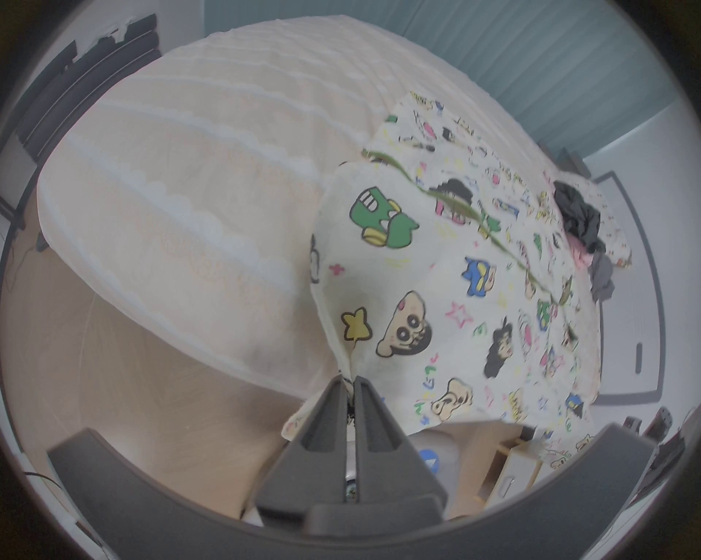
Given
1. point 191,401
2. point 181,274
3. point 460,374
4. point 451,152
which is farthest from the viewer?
point 191,401

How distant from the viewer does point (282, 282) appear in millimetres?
113

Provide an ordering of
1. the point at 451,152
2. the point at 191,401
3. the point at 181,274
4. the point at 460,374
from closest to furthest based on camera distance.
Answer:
the point at 181,274, the point at 460,374, the point at 451,152, the point at 191,401

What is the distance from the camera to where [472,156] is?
22.9 cm

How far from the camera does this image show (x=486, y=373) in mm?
139

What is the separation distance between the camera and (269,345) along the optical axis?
111mm

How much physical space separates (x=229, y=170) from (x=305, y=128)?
8.0 cm

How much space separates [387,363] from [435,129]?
0.30m

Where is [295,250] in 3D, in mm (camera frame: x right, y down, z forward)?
(-34, -19, 117)

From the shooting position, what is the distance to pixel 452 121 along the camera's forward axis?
0.24m

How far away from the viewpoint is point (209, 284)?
10.1 centimetres

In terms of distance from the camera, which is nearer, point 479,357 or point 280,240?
point 280,240

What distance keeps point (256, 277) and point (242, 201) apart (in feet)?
0.18

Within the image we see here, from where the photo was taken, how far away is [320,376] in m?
0.12

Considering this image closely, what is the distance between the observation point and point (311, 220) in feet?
0.41

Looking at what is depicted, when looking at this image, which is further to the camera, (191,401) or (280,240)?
(191,401)

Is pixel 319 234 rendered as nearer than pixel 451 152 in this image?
Yes

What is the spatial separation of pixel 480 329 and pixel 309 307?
0.14m

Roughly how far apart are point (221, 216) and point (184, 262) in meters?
0.04

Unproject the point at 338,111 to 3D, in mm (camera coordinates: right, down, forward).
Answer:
(-12, -183, 162)

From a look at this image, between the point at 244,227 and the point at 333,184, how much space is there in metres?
0.07

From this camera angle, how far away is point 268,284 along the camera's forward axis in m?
0.11

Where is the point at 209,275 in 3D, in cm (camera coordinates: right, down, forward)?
(-8.7, -0.3, 10.1)
